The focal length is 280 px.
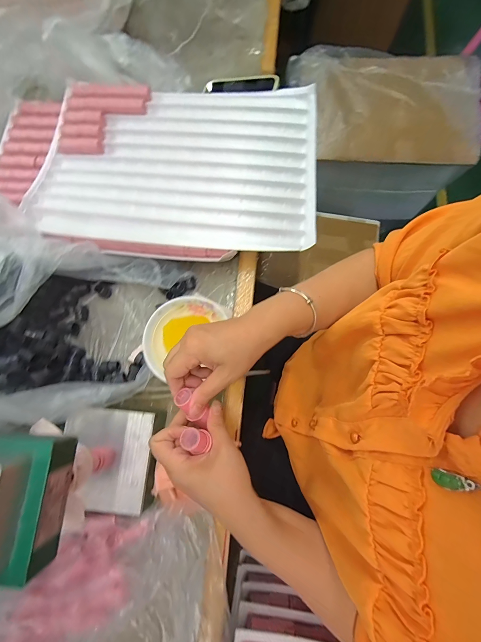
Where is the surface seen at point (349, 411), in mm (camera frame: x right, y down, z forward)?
(101, 84, 263)

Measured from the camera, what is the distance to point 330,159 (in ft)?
2.635

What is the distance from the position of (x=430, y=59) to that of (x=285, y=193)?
33.24 inches

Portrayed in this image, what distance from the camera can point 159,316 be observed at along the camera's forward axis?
1.431 ft

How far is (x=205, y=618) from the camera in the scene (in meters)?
0.337

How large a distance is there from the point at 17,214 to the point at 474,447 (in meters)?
0.530

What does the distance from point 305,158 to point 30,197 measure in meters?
0.447

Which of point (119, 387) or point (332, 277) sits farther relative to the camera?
point (119, 387)

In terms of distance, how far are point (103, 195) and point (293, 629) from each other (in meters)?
0.662

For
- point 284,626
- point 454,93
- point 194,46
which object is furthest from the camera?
point 454,93

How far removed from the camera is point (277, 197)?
17.81 inches

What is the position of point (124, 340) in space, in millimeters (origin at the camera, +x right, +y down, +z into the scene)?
(-189, 32, 460)

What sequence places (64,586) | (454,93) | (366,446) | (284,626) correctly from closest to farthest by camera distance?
1. (366,446)
2. (64,586)
3. (284,626)
4. (454,93)

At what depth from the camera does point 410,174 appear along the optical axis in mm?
843

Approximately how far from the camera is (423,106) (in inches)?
31.34

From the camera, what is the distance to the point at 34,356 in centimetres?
40.4

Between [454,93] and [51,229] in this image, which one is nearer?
[51,229]

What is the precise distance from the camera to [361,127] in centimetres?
78.8

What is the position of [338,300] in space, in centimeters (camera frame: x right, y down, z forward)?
(11.2, -2.4, 32.1)

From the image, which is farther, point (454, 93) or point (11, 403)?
point (454, 93)

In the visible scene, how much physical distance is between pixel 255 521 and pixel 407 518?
141mm

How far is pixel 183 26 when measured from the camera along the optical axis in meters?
0.634

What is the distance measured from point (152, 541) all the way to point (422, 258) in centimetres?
42.4
